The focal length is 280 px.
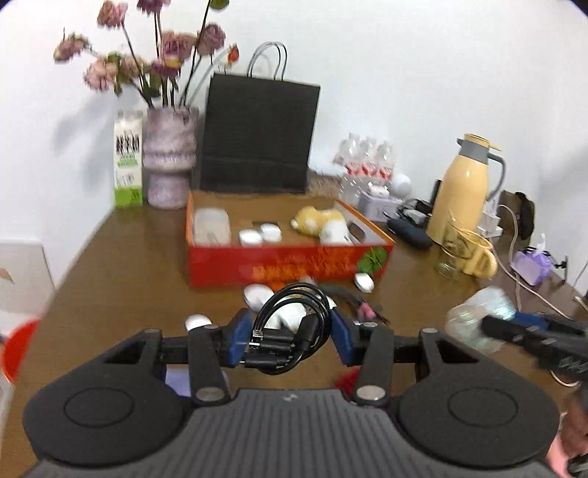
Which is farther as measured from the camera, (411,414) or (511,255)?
(511,255)

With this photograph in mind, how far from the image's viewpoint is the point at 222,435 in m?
0.04

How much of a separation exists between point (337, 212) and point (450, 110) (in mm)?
664

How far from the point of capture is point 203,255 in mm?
339

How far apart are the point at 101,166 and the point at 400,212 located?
89.0 centimetres

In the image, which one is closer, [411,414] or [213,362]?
[411,414]

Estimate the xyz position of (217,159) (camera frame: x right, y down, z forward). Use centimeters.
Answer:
(-17.0, -19.9, 58.9)

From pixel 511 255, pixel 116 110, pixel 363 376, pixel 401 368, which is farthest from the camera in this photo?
pixel 511 255

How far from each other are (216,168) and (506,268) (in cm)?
83.0

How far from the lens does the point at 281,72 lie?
2.024 feet

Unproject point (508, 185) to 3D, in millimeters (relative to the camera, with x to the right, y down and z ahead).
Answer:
(1095, -310, 1037)

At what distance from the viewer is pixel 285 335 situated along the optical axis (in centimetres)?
14.0

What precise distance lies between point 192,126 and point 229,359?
22.87 inches

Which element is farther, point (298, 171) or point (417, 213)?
point (417, 213)

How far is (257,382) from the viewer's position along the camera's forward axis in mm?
250

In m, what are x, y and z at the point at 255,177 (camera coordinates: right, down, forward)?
(-0.085, -0.163, 0.634)

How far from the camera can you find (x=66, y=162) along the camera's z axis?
559 mm

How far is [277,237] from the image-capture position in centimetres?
53.2

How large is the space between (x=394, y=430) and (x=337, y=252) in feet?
1.20

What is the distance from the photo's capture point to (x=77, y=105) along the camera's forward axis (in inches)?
19.67

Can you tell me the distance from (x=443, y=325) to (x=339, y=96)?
639 millimetres

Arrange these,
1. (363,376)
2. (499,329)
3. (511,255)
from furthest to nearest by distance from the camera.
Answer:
(511,255)
(499,329)
(363,376)

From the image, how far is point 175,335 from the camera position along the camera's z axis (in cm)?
28.3
